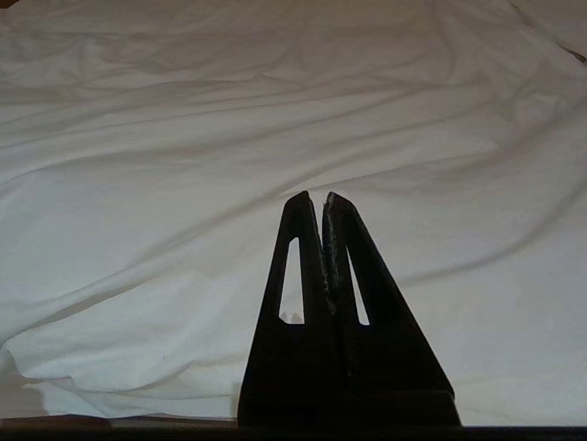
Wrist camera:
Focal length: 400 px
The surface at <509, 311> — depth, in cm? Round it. 33 cm
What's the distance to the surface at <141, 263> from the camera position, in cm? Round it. 34 cm
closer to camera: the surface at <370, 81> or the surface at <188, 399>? The surface at <188, 399>
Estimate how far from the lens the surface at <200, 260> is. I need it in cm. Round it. 34 cm
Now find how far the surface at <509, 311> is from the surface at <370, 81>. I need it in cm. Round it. 39 cm
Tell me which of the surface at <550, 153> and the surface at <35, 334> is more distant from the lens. The surface at <550, 153>
